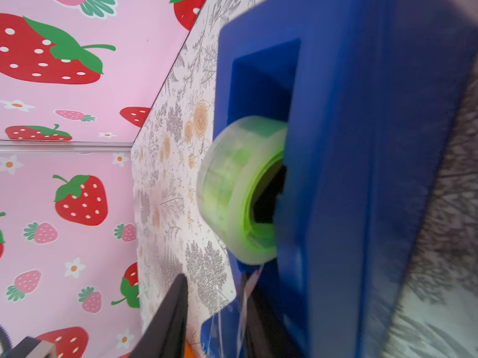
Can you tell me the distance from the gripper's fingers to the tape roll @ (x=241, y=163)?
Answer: Looks like 2.5 in.
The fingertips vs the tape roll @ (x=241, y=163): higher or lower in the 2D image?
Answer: The fingertips are lower in the 2D image.
